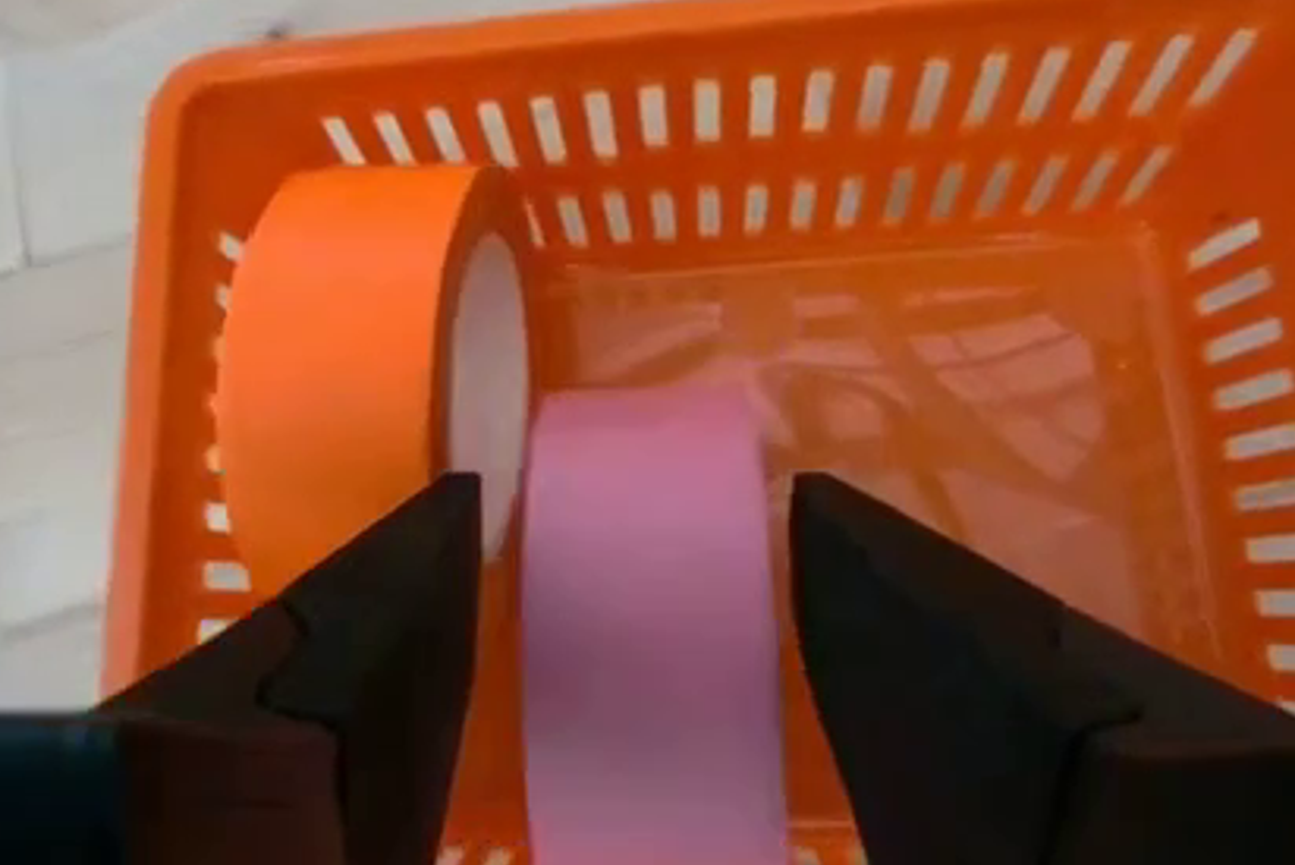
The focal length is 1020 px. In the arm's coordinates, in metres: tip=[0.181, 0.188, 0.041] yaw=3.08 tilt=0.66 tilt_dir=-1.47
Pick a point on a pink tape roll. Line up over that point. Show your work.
Pink tape roll: pixel (649, 624)
Where the gripper would land: (631, 518)
Offset right in the picture ≈ 0.002 m
Offset up in the picture ≈ -0.012 m
Picture right, in the arm's axes = (cos(yaw), sin(yaw)) = (cos(3.08), sin(3.08)) = (-0.998, 0.062)
Picture up, in the arm's axes = (-sin(yaw), cos(yaw)) = (-0.062, -0.998)
Move = offset right × picture right + offset up × picture up = 0.002 × (-0.998, 0.062) + (-0.012) × (-0.062, -0.998) = (-0.001, 0.012) m
New position = tip + move = (0.181, 0.188) + (-0.001, 0.012) = (0.180, 0.200) m
Distance to move = √((-0.001)² + 0.012²) = 0.012 m
Lined up before the move (within 0.02 m)? 0.012 < 0.02, so yes
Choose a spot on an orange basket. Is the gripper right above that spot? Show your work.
Orange basket: pixel (1076, 215)
Where the gripper would land: (631, 518)
Offset right in the picture ≈ 0.068 m
Offset up in the picture ≈ 0.050 m
Picture right, in the arm's axes = (cos(yaw), sin(yaw)) = (cos(3.08), sin(3.08)) = (-0.998, 0.062)
Picture up, in the arm's axes = (-sin(yaw), cos(yaw)) = (-0.062, -0.998)
Move = offset right × picture right + offset up × picture up = 0.068 × (-0.998, 0.062) + 0.050 × (-0.062, -0.998) = (-0.071, -0.046) m
New position = tip + move = (0.181, 0.188) + (-0.071, -0.046) = (0.110, 0.142) m
Distance to move = √((-0.071)² + (-0.046)²) = 0.085 m
Lined up (within 0.02 m)? 0.085 ≥ 0.02, so no
